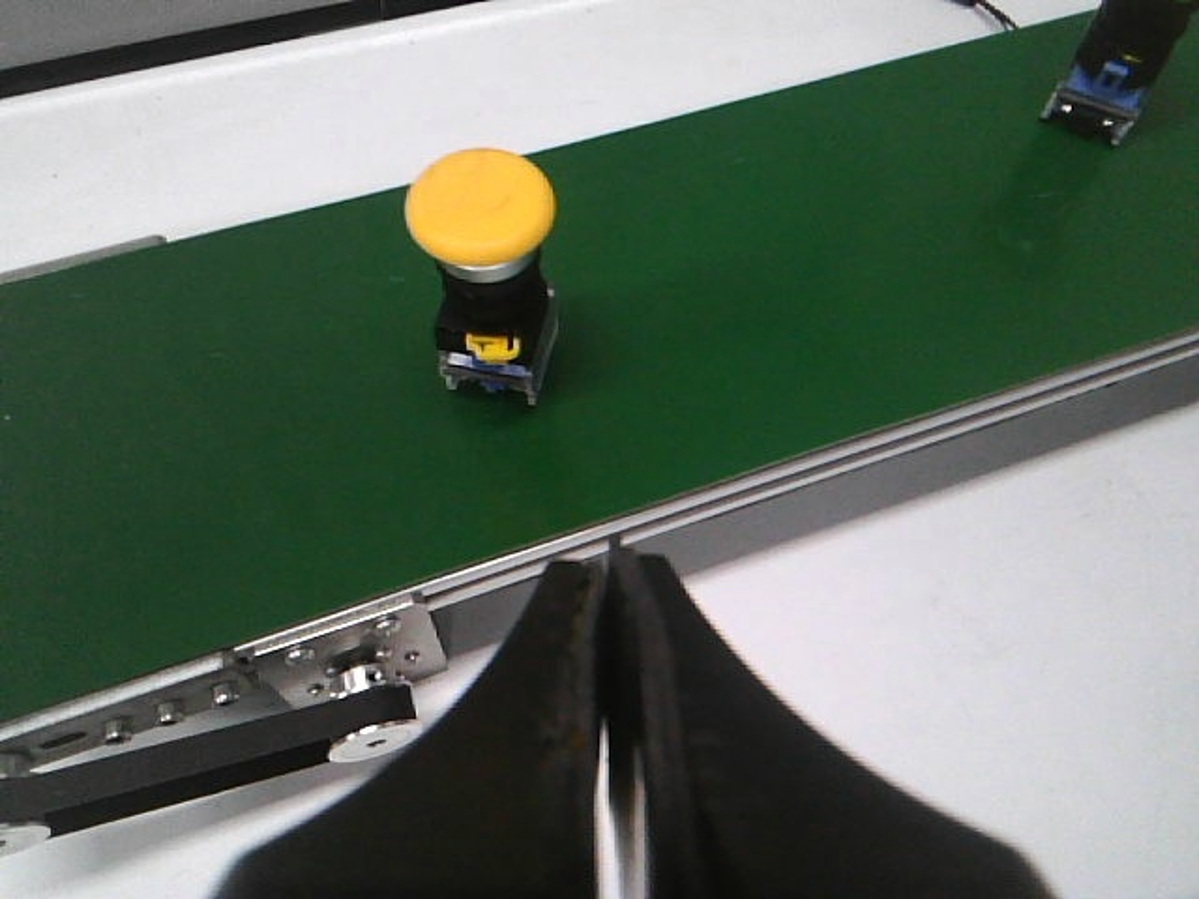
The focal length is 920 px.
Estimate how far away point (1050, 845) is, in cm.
29.2
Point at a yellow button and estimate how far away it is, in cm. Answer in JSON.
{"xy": [480, 206], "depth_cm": 22.4}
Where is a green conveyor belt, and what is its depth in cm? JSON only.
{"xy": [800, 270], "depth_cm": 32.0}
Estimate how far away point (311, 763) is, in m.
0.27
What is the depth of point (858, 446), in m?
0.29
